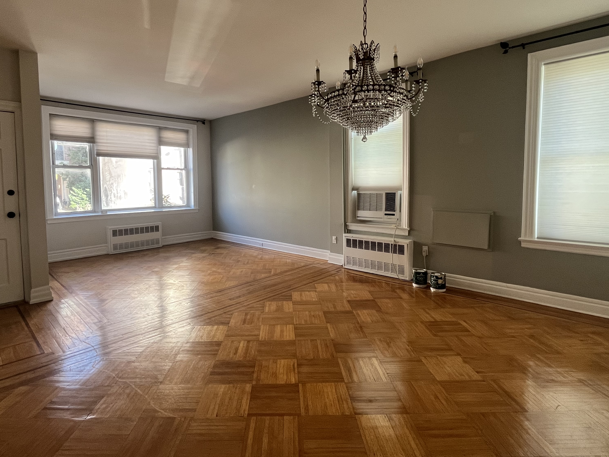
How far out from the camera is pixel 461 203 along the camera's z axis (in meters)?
3.80

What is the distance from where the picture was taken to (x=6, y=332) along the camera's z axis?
8.89ft

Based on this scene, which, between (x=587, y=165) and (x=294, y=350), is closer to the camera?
(x=294, y=350)

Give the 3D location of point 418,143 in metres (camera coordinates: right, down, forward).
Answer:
(1.39, -1.06, 4.02)

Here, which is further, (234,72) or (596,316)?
(234,72)

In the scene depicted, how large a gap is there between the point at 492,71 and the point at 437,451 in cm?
352

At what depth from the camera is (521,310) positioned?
3.32m

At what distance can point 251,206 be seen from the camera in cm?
643

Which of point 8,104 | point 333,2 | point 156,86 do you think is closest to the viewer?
point 333,2

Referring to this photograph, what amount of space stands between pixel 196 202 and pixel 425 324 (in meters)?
5.47

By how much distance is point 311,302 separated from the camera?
3.51 m

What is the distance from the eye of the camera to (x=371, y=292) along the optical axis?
382 centimetres

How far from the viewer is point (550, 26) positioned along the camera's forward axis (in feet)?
9.98

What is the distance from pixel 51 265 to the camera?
16.0ft

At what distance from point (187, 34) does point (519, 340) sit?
386 cm

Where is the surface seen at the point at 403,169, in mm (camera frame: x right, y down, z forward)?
(1243, -772, 4184)

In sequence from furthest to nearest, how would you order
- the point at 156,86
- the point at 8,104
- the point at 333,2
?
the point at 156,86 → the point at 8,104 → the point at 333,2

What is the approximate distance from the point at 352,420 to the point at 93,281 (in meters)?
3.80

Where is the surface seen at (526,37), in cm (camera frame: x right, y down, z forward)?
(219, -191, 323)

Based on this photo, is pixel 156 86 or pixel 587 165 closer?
pixel 587 165

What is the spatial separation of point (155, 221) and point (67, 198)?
1.55 metres

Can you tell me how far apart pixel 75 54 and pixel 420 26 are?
11.5 feet

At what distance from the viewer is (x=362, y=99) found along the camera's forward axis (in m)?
2.25
